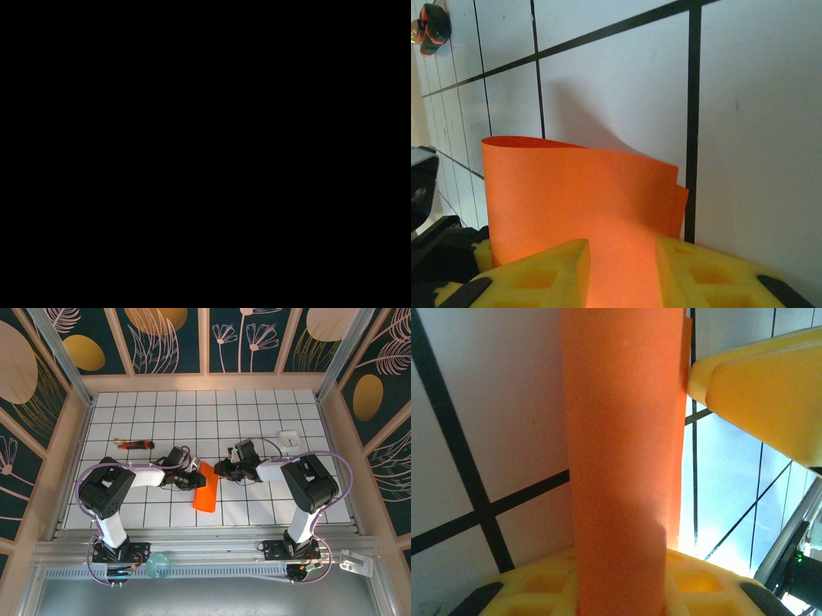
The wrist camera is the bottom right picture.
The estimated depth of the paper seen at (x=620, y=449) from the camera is 1.9 inches.
